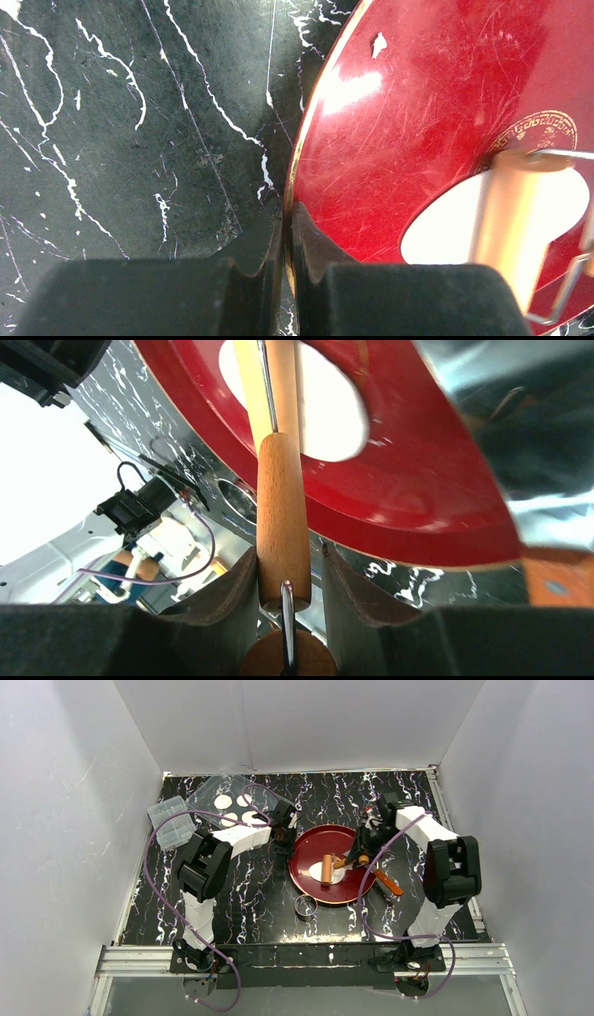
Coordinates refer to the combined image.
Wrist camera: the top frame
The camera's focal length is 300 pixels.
Say whether the arm needs to shift left or right to align with the plate at x=420, y=105. Tell me briefly.

Easy: right.

Would the hand remain short of the plate at x=420, y=105 following a 60 mm forward move along its axis?

No.

